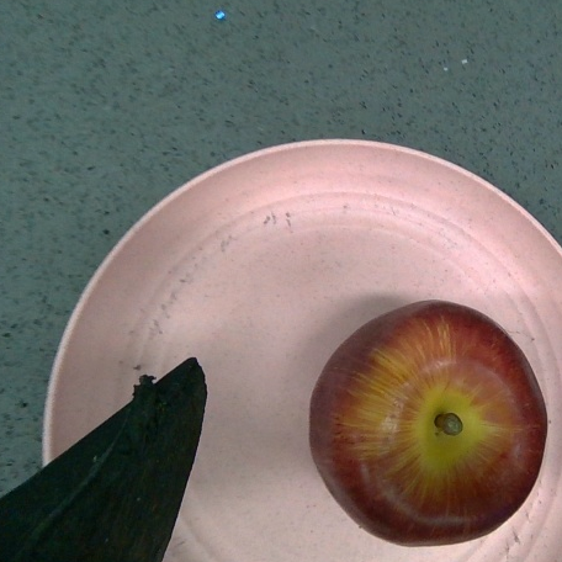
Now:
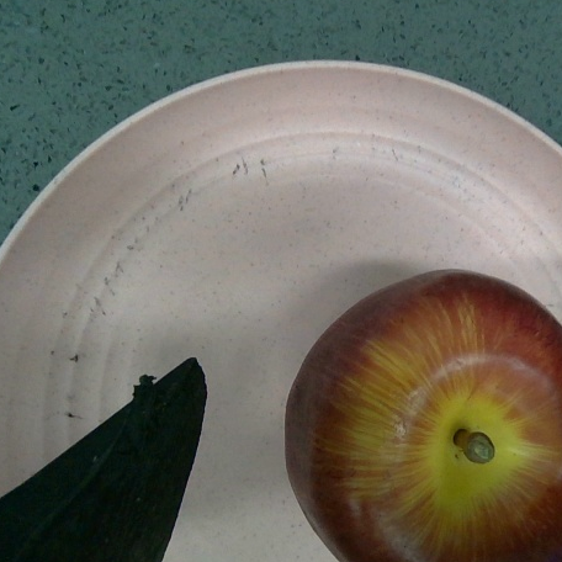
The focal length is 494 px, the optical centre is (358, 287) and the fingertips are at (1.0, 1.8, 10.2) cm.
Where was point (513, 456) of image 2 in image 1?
[476, 431]
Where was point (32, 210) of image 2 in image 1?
[114, 252]
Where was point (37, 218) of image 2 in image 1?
[117, 258]
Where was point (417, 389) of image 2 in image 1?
[408, 381]
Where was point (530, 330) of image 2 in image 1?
[488, 342]
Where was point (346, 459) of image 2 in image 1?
[358, 429]
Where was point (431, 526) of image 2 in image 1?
[418, 479]
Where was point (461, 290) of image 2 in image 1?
[440, 313]
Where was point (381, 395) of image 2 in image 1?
[383, 384]
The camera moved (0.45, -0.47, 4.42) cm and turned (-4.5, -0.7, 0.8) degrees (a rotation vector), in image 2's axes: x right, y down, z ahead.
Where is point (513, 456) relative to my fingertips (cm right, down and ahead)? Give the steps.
In image 1: (476, 431)
Lens distortion: small
Without the rotation = (476, 431) rotated by (4.5, 0.7, -0.8) degrees = (482, 388)
Parallax in y = 388 - 456 = -68 px
Pixels from centre = 388 - 287 = 101 px
Depth = (focal length * move down - pixels from centre * move ahead) / parallax = (494 * (-0.47) - 101 * 4.42) / (-68) = (-232.18 - 446.42) / (-68) = -678.6 / (-68) = 10.0 cm
Right of the camera = (x - centre x) * depth / focal length = (513 - 358) * 10.0 / 494 = 3.1 cm
Down from the camera = (y - centre y) * depth / focal length = (456 - 287) * 10.0 / 494 = 3.4 cm
Offset = (right, down, depth) - fingertips = (3.1, 3.4, 10.0) - (1.0, 1.8, 10.2) = (2.1, 1.6, -0.2) cm
Between the fingers? maybe
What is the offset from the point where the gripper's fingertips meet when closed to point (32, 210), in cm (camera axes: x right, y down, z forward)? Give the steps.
In image 1: (114, 252)
Lens distortion: small
Without the rotation = (114, 252) rotated by (4.5, 0.7, -0.8) degrees = (119, 216)
Parallax in x = 119 - 32 = 87 px
Pixels from centre = 119 - 358 = -239 px
Depth = (focal length * move right - pixels from centre * move ahead) / parallax = (494 * 0.45 - (-239) * 4.42) / 87 = (222.3 - (-1056.38)) / 87 = 1278.68 / 87 = 14.7 cm
Right of the camera = (x - centre x) * depth / focal length = (32 - 358) * 14.7 / 494 = -9.7 cm
Down from the camera = (y - centre y) * depth / focal length = (210 - 287) * 14.7 / 494 = -2.3 cm
Offset = (right, down, depth) - fingertips = (-9.7, -2.3, 14.7) - (1.0, 1.8, 10.2) = (-10.7, -4.1, 4.5) cm
Between the fingers? no
